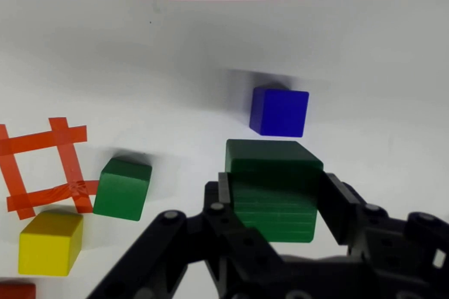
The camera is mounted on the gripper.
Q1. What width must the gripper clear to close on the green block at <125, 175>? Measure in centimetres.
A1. Around 4.7 centimetres across.

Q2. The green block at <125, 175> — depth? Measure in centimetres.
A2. The depth is 31.9 centimetres.

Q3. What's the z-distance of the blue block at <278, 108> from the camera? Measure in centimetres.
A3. It's about 31.9 centimetres away.

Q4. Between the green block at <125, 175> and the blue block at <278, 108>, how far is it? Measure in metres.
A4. Roughly 0.169 metres.

